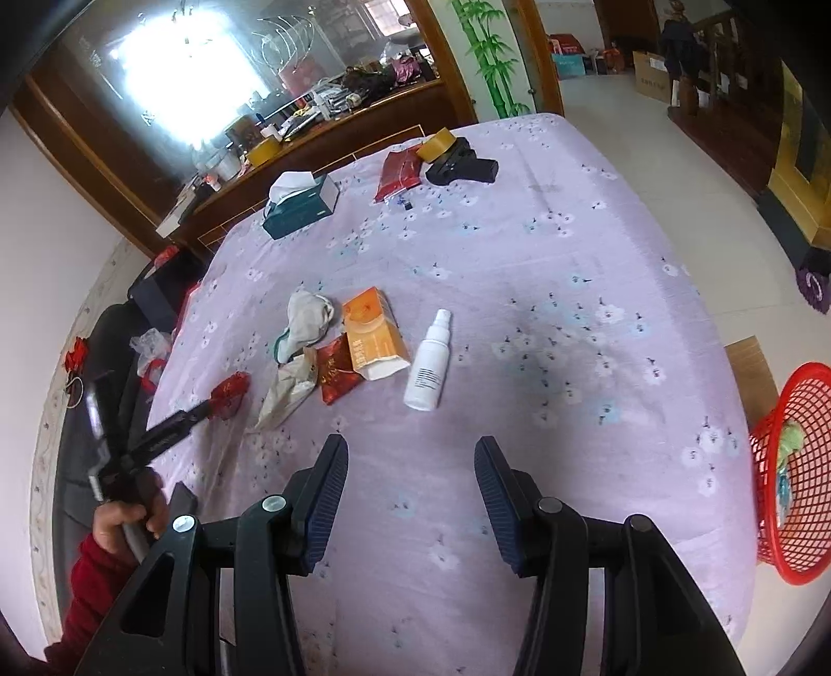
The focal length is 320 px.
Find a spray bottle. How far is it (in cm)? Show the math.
Pixel: (431, 361)
Endpoints: (413, 355), (448, 363)
Apparent size = √((448 − 413)² + (363 − 355)²) = 36 px
Physical size ≈ 3.2 cm
Distance from the camera = focal length × physical size ÷ apparent size = 320 × 3.2 ÷ 36 = 28.4 cm
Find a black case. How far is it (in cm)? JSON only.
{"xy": [463, 166], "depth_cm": 42.2}
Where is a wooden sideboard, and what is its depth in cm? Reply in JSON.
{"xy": [333, 135], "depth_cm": 69.6}
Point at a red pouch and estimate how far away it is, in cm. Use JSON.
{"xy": [398, 171], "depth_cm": 49.3}
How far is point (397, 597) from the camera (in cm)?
21.4
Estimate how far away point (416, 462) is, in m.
0.270
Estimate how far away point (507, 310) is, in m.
0.303
